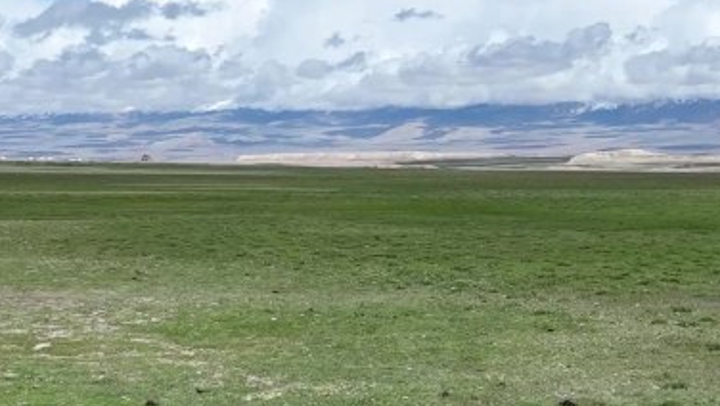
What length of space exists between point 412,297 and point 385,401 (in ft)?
62.6

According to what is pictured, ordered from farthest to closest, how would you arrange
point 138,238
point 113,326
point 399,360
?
point 138,238, point 113,326, point 399,360

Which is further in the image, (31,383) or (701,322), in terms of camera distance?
(701,322)

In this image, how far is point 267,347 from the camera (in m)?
33.7

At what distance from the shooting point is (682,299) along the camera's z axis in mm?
44906

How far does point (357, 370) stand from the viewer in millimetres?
29953

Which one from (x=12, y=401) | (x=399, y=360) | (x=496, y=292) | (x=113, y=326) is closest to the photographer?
(x=12, y=401)

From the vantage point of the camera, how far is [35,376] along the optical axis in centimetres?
2874

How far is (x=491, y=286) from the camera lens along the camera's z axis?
49.1 m

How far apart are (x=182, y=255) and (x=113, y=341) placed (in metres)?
28.2

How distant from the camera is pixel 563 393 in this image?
89.0 ft

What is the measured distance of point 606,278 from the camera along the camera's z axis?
51.8m

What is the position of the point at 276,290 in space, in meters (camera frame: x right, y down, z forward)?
(-3.61, 3.77, 47.80)

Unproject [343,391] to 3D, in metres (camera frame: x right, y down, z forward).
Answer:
(-0.40, 4.65, 27.25)

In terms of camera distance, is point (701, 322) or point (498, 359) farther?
point (701, 322)

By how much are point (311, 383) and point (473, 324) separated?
11.2m

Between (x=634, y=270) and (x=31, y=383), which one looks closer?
(x=31, y=383)

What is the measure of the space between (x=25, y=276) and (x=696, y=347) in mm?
32217

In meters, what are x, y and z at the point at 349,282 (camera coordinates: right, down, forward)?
(-0.48, 3.62, 50.32)

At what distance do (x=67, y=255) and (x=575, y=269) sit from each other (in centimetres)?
2848

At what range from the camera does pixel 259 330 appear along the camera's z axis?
36931 millimetres

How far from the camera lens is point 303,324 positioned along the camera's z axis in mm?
37984

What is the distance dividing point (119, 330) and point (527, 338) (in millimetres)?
13535
